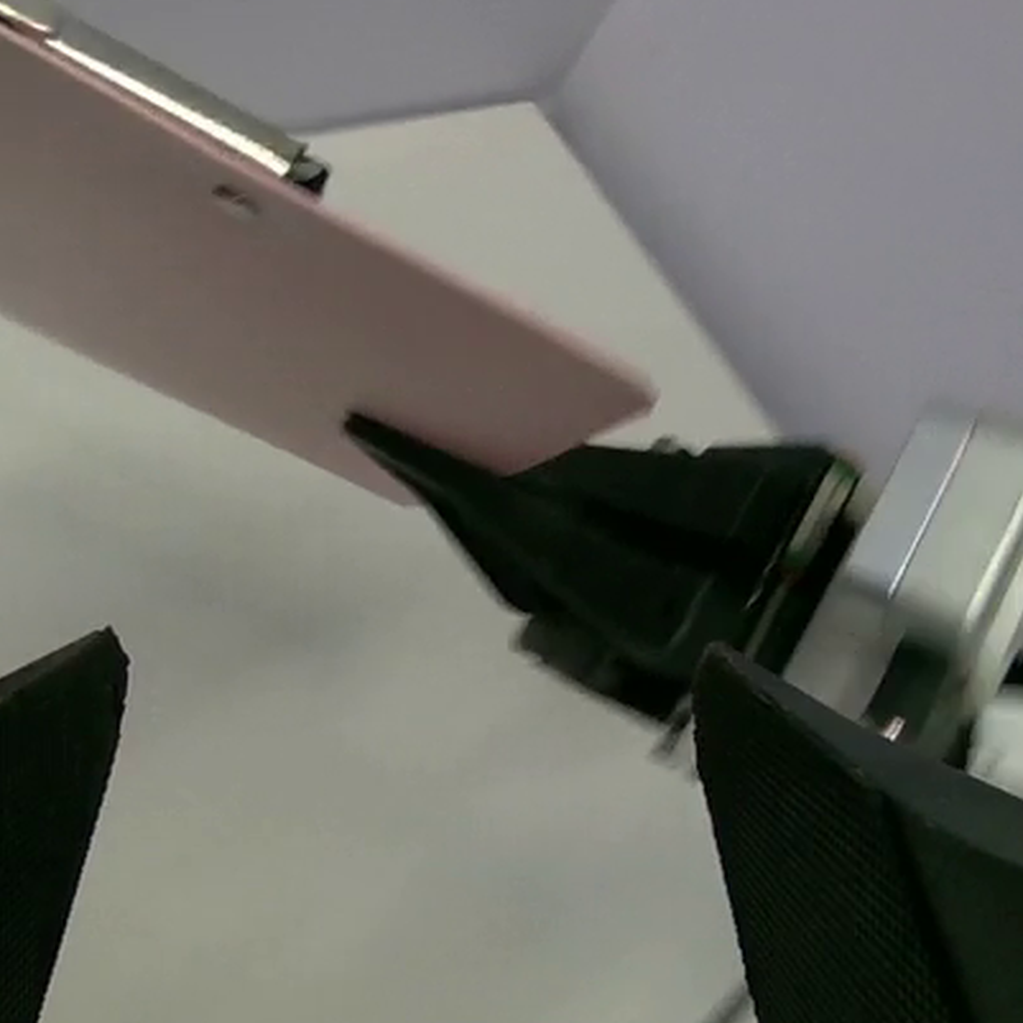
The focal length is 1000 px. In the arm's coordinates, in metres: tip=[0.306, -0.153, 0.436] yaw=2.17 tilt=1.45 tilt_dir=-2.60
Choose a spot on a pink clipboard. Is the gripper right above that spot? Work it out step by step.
Pink clipboard: pixel (274, 327)
Spot straight below the gripper: (118, 997)
Gap right in the picture ≈ -0.018 m (measured parallel to the ground, though from here the point appears right of the landing spot)
Gap up in the picture ≈ 0.104 m
Picture right, in the arm's axes = (cos(yaw), sin(yaw)) = (cos(2.17), sin(2.17)) = (-0.564, 0.826)
Picture up, in the arm's axes = (-sin(yaw), cos(yaw)) = (-0.826, -0.564)
Move = gap right · picture right + gap up · picture up = -0.018 · (-0.564, 0.826) + 0.104 · (-0.826, -0.564) = (-0.076, -0.074) m
Goal = tip + move = (0.306, -0.153) + (-0.076, -0.074) = (0.230, -0.227) m
Length of the move = √((-0.076)² + (-0.074)²) = 0.106 m
Lined up (within 0.02 m)? 0.106 ≥ 0.02, so no
